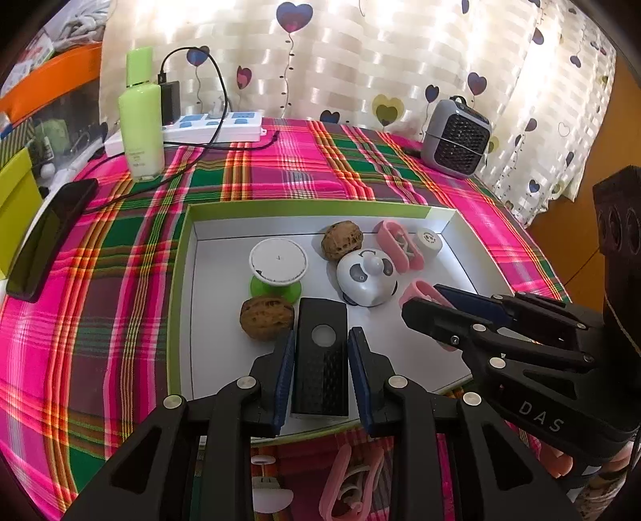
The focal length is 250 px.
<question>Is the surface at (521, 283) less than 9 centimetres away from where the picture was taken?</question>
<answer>no</answer>
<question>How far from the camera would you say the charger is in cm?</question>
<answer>about 24 centimetres</answer>
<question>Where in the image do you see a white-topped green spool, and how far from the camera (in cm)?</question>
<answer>(277, 265), 13 centimetres</answer>
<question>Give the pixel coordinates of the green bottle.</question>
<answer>(140, 116)</answer>
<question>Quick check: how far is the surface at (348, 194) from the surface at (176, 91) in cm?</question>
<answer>about 30 centimetres</answer>
